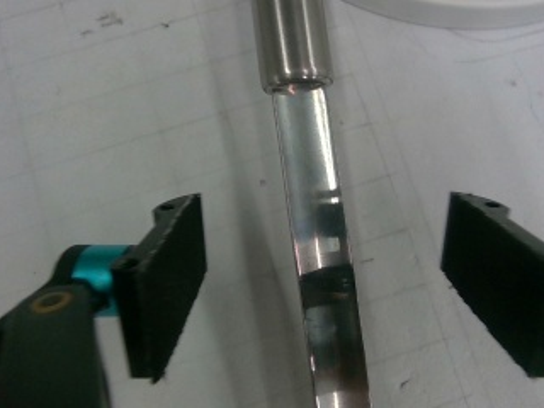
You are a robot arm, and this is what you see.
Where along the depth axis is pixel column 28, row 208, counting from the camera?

0.130 metres

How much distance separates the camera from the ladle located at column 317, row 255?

0.114 metres

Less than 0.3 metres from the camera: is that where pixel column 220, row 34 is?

yes

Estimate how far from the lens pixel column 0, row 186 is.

0.131 metres

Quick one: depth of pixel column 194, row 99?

0.132 metres

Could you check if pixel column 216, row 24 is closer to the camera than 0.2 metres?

yes

